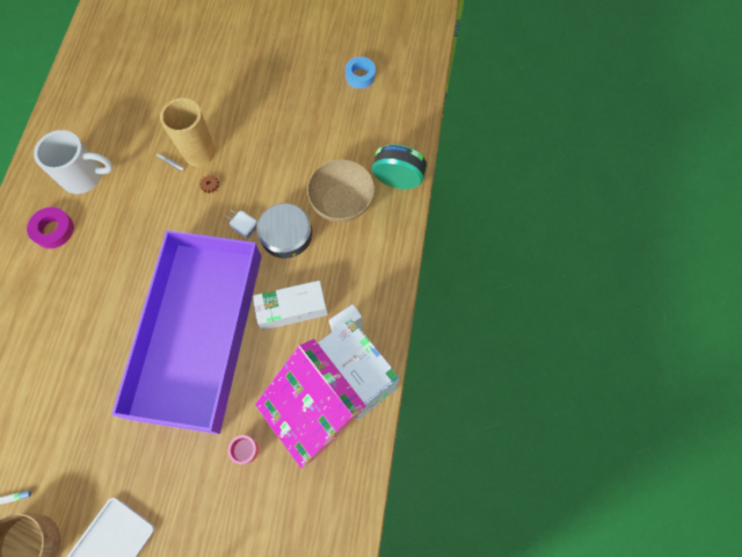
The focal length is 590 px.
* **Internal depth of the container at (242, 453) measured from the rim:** 23 mm
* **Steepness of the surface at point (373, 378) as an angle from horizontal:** 0°
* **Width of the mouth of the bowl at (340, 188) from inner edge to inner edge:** 103 mm
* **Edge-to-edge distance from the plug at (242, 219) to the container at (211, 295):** 24 mm
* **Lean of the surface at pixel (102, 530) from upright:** 90°
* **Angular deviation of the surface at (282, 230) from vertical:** 90°
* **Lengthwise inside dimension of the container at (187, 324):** 273 mm
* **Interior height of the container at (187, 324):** 49 mm
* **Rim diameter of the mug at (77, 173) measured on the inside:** 62 mm
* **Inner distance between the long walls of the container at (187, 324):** 132 mm
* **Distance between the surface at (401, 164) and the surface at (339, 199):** 129 mm
